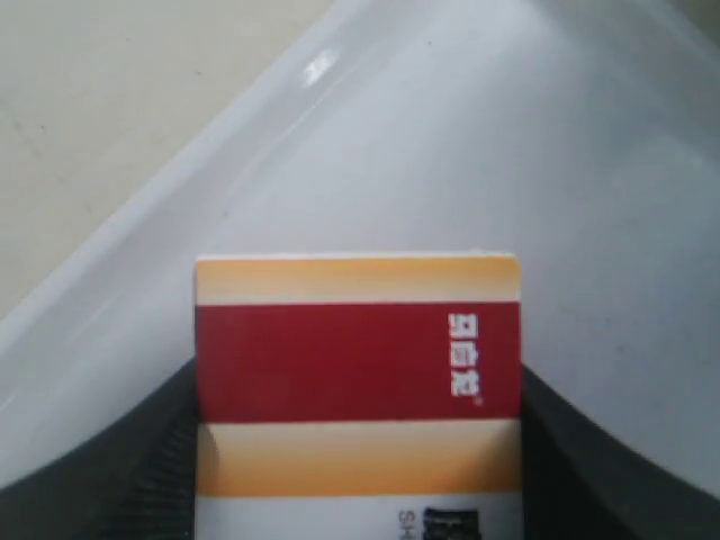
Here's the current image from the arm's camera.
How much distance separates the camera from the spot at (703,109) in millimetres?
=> 155
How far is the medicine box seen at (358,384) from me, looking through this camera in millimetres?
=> 94
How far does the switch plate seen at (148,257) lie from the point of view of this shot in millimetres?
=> No switch plate in view.
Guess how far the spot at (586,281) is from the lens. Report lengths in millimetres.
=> 151
